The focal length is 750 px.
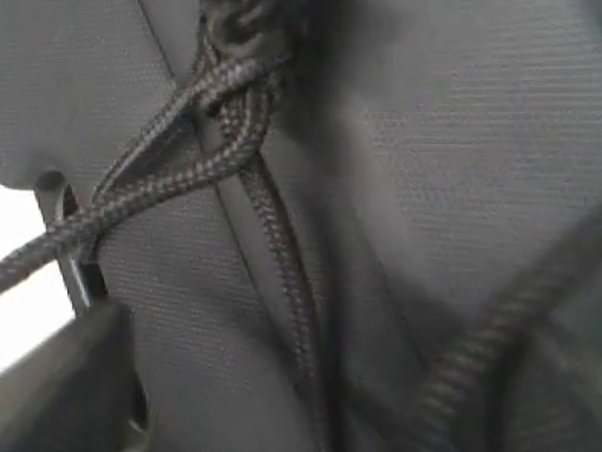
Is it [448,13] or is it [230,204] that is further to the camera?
[230,204]

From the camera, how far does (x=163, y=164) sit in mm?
221

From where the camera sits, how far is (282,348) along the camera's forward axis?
8.08 inches

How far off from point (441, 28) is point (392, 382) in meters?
0.085

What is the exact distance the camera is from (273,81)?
189 mm

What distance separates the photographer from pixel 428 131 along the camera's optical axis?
0.583 feet

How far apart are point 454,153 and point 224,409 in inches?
3.87

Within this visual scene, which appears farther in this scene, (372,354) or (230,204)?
(230,204)

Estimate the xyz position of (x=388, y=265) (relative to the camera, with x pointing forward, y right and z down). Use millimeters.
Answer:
(185, 21, 10)

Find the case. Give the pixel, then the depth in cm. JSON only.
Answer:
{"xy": [487, 71], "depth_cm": 16.9}

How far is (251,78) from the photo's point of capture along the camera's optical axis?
0.183 metres

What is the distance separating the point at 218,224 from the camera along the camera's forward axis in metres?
0.215

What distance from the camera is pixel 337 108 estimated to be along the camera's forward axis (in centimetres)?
19.0

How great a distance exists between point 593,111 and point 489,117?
22 millimetres

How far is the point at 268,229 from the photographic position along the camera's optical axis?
7.49 inches

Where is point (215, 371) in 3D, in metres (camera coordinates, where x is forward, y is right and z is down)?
(0.218, -0.024, 0.041)

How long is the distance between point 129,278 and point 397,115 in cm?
10.4

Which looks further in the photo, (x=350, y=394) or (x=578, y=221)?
(x=350, y=394)
